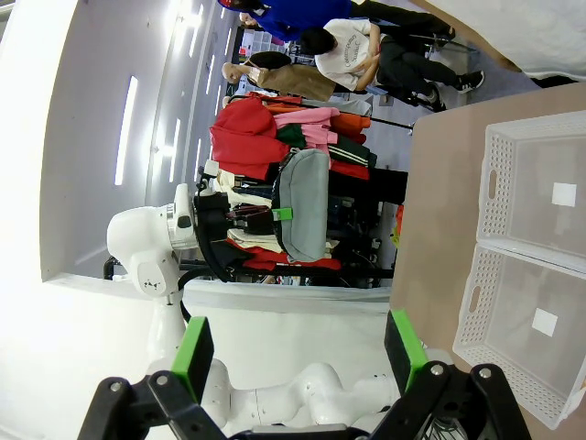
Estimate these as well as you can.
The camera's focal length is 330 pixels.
Operator: In pixel coordinates, is x of the white label at pixel 544,320 minus x of the grey pouch at pixel 299,190 negative or positive?
Robot: Positive
Operator: When the grey pouch at pixel 299,190 is pulled away from the white label at pixel 544,320, which side of the grey pouch at pixel 299,190 goes first, left or right?
Robot: Left
Operator: With y measured upward from the image's bottom edge, is the y of the grey pouch at pixel 299,190 less than the y of the white label at pixel 544,320?
Robot: No
Operator: Which is nearer to bumping into the bottom border of the picture: the white label at pixel 544,320 or the grey pouch at pixel 299,190?
Robot: The white label
